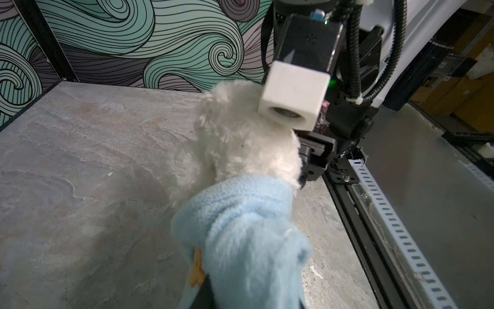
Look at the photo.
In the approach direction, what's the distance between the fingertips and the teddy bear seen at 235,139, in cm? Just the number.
4.0

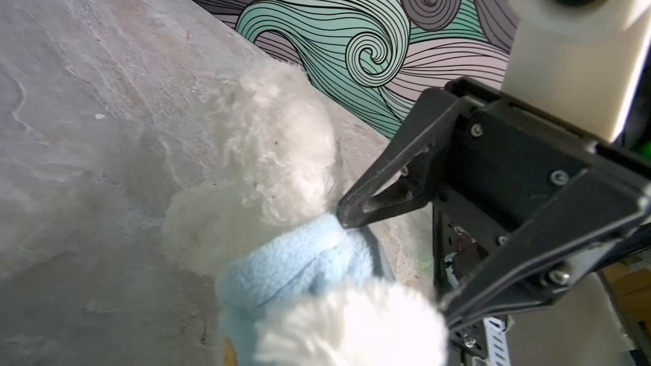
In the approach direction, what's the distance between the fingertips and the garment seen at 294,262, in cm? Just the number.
2.0

